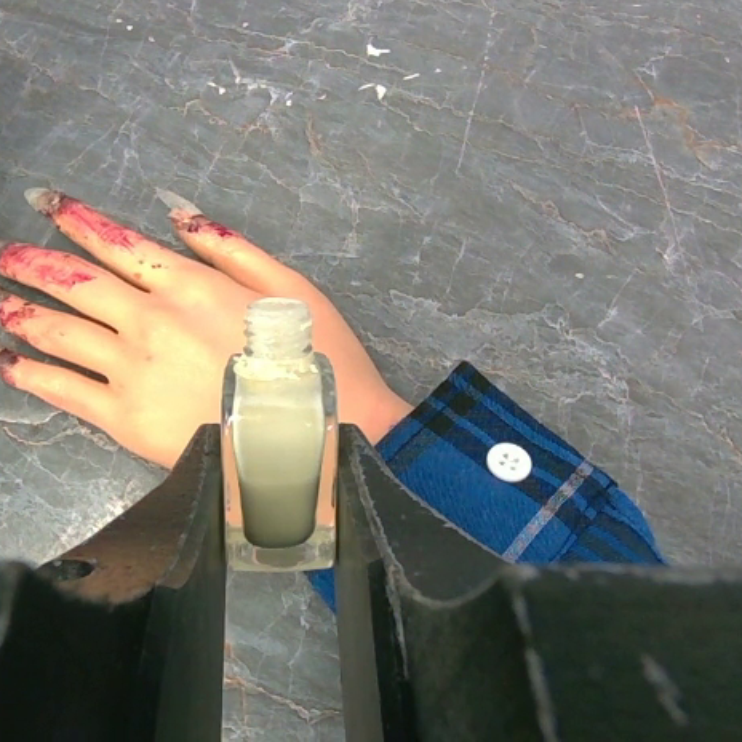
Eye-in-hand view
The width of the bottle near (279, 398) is 2.0 centimetres.
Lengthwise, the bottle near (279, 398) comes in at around 5.1 centimetres.
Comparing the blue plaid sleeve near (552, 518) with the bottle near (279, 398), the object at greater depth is the blue plaid sleeve.
